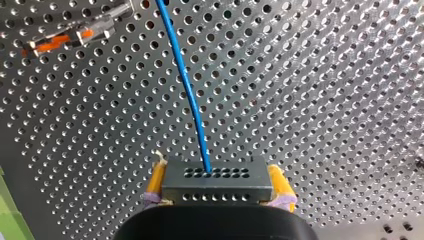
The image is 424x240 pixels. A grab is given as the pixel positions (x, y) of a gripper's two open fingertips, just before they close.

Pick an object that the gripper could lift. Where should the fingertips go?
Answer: [[61, 7], [83, 60]]

